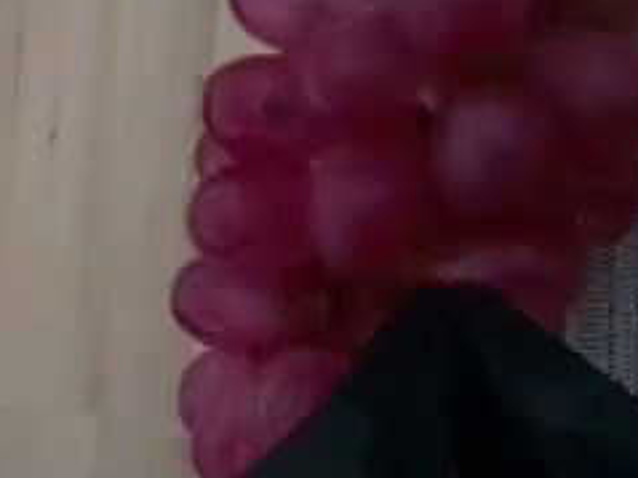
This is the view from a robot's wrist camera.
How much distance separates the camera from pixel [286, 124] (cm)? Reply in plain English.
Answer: The estimated depth of pixel [286, 124] from the camera is 12.1 centimeters.
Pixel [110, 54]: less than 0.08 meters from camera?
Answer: No
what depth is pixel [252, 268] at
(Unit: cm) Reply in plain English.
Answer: From the viewpoint of this photo, pixel [252, 268] is 12.3 centimeters away.
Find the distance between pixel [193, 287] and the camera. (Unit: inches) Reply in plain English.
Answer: Looking through the camera, pixel [193, 287] is about 5.0 inches away.
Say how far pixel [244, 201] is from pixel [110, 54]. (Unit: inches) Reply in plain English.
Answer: The 3D distance between pixel [244, 201] and pixel [110, 54] comes to 3.5 inches.
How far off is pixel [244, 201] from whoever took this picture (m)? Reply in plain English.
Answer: The estimated depth of pixel [244, 201] from the camera is 0.124 meters.
